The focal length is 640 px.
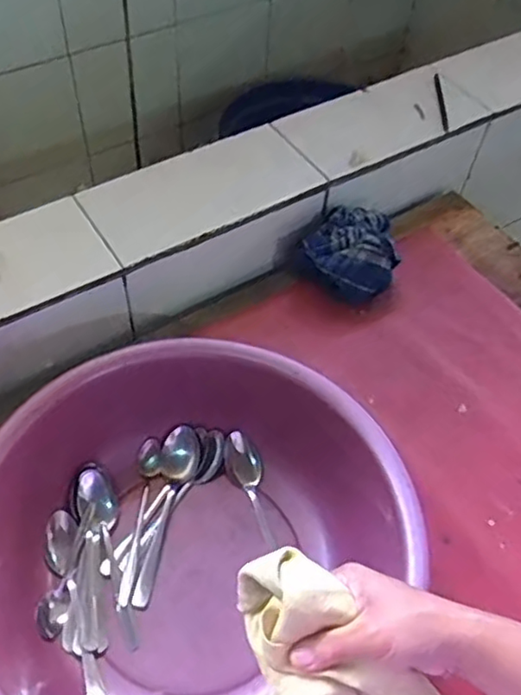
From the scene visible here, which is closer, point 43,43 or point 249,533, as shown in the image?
point 249,533

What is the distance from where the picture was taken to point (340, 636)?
1.288ft

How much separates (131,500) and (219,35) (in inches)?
59.52

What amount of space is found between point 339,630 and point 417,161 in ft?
2.578

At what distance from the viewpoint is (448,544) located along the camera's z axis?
690 mm

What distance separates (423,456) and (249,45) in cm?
150.3

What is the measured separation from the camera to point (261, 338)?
0.845 meters

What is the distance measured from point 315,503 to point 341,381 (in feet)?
0.638

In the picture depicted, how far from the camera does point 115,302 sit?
76.3cm

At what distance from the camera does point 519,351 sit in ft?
2.813

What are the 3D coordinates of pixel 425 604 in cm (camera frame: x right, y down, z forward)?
(10.2, 16.0, 40.1)

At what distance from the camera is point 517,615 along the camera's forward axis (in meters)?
0.658

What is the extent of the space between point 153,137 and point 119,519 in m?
1.469

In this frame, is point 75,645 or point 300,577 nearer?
point 300,577

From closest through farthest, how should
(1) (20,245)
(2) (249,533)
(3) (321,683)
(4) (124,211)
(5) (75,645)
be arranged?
(3) (321,683) → (5) (75,645) → (2) (249,533) → (1) (20,245) → (4) (124,211)

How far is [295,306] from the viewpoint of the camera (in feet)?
2.731

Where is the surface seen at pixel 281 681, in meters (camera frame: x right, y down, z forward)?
(0.013, 0.206, 0.392)

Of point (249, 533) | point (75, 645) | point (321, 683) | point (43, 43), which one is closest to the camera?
point (321, 683)

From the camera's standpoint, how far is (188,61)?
1751 mm

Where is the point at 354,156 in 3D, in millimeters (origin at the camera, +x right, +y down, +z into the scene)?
(128, -262, 881)

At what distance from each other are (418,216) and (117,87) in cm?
108.7

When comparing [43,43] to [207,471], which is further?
[43,43]

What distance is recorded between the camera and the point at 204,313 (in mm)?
846
